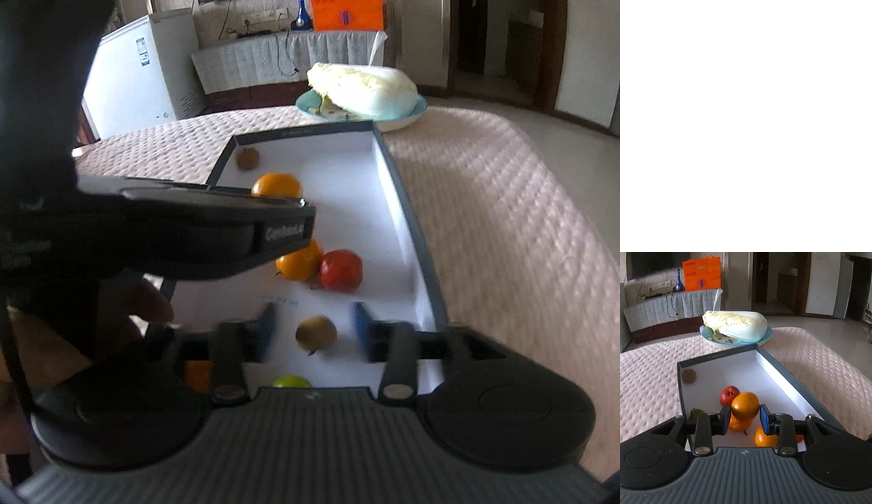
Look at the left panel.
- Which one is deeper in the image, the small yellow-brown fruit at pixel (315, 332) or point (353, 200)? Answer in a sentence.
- Of point (353, 200) and the small yellow-brown fruit at pixel (315, 332), the one farther from the camera is point (353, 200).
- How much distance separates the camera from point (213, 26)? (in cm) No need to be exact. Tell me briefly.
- Point (213, 26) appears at a camera distance of 164 cm.
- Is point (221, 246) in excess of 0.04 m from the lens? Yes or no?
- Yes.
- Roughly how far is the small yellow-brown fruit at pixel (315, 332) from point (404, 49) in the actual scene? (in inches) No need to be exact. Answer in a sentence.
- The distance from the small yellow-brown fruit at pixel (315, 332) to point (404, 49) is 81 in.
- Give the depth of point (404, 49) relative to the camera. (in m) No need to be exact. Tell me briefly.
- The camera is separated from point (404, 49) by 1.60 m.
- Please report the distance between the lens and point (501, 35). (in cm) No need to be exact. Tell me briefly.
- The camera sees point (501, 35) at a depth of 203 cm.
